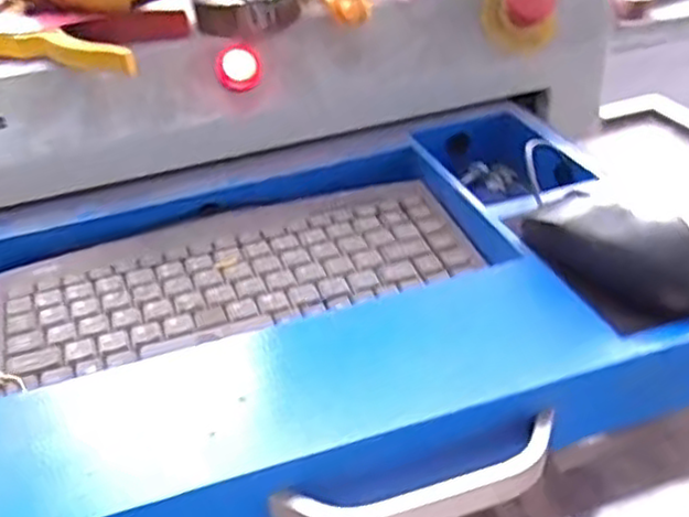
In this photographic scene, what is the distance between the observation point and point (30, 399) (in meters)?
0.376

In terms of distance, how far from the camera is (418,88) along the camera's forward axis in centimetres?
61.2

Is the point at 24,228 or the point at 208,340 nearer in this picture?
the point at 208,340

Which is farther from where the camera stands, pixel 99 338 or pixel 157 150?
pixel 157 150

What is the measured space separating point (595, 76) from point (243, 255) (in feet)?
1.131

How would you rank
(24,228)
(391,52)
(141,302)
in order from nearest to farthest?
(141,302) → (24,228) → (391,52)

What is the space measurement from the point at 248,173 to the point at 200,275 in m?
0.110

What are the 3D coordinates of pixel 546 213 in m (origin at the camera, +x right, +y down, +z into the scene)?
(0.114, -0.024, 0.447)

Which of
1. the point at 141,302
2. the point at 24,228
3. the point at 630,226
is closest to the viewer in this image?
the point at 630,226

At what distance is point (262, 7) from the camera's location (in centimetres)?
56.4

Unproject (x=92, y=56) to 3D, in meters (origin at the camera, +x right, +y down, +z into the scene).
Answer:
(-0.166, -0.129, 0.522)

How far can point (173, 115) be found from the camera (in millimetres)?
556

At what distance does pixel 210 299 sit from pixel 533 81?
1.080 feet

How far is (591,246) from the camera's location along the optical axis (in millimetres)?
408

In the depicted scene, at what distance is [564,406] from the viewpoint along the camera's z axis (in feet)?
1.223

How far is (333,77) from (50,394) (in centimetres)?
31.9

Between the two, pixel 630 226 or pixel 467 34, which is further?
pixel 467 34

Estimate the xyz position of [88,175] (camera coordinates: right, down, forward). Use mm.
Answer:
(-177, -55, 541)

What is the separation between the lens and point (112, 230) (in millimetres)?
533

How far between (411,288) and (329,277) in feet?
0.170

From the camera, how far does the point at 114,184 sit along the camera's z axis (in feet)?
1.831

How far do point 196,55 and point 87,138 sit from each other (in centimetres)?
9.6

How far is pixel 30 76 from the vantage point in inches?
21.18
